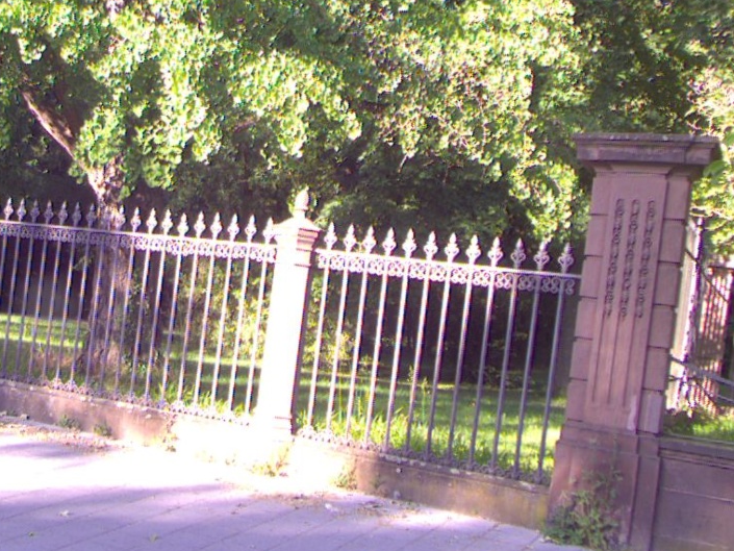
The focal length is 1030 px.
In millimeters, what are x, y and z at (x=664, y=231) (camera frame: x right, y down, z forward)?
(1928, -270, 7416)

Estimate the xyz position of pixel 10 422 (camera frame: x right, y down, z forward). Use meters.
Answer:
(-3.22, 1.27, 8.86)

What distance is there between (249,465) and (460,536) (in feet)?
6.53

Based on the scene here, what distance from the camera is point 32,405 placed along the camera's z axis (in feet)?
30.2

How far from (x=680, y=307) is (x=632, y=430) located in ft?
2.91

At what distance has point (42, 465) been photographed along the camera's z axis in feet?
24.4

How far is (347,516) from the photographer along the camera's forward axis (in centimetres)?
720

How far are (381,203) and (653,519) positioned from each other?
16633 millimetres

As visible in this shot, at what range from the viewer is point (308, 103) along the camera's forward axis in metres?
8.82

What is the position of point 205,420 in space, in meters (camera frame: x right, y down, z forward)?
(-1.38, 1.18, 8.61)

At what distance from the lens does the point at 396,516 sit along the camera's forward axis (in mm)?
7426

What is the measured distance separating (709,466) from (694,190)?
5.84 ft

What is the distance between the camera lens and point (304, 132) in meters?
8.59

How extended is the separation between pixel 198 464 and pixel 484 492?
89.9 inches

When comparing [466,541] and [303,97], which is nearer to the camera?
[466,541]

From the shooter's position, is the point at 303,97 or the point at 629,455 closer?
the point at 629,455

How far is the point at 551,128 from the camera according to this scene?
1364cm

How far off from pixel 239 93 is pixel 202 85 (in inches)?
13.1

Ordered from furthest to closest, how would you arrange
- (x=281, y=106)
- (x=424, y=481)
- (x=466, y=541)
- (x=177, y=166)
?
(x=177, y=166) > (x=281, y=106) > (x=424, y=481) > (x=466, y=541)

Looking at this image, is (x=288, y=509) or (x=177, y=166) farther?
(x=177, y=166)

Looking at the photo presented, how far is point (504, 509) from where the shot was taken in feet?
25.3

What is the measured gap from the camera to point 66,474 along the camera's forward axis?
24.0 feet

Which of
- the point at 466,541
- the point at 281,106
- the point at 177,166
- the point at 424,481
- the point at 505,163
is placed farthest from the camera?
the point at 505,163
